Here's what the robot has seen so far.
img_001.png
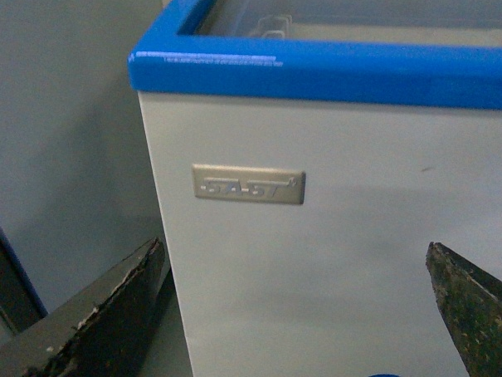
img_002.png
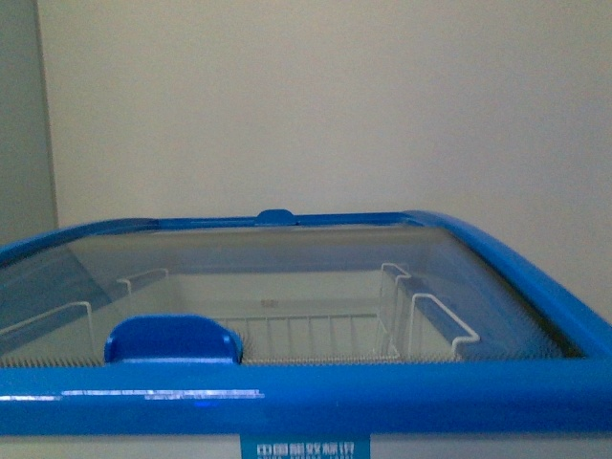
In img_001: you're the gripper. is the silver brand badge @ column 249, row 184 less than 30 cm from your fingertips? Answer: Yes
